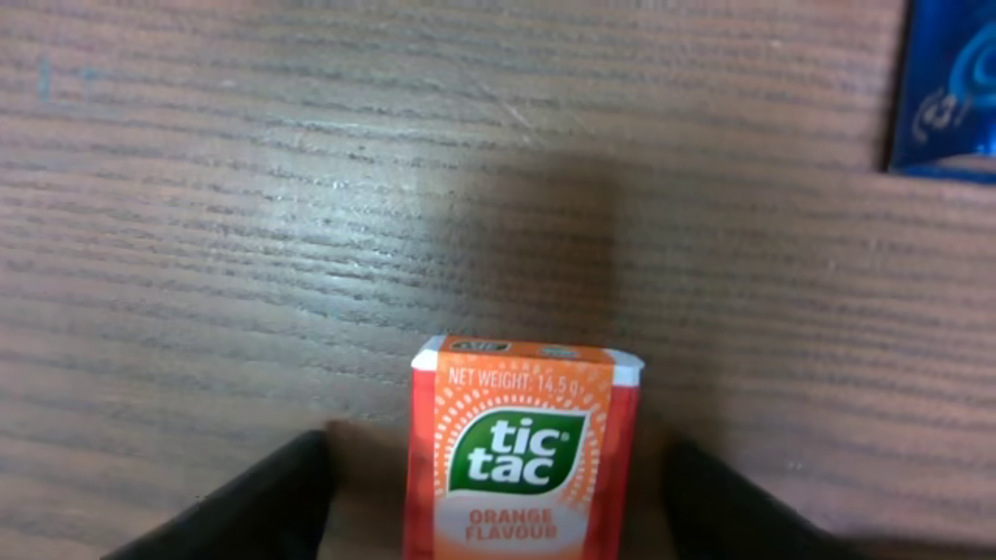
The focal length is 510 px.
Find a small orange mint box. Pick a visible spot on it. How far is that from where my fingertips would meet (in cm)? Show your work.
Where the fingertips would meet: pixel (488, 468), depth ≈ 9.6 cm
Small orange mint box: pixel (523, 405), depth ≈ 8.3 cm
Forward = object depth - fingertip depth = 8.3 - 9.6 = -1.3 cm
Right of the fingertips ≈ 0.6 cm
Down from the fingertips ≈ -1.5 cm
Distance = sqrt(forward^2 + right^2 + down^2) = sqrt((-1.3)^2 + 0.6^2 + (-1.5)^2) = 2.1 cm
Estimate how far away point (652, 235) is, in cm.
9.4
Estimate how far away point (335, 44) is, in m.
0.090
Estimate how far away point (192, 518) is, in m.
0.066
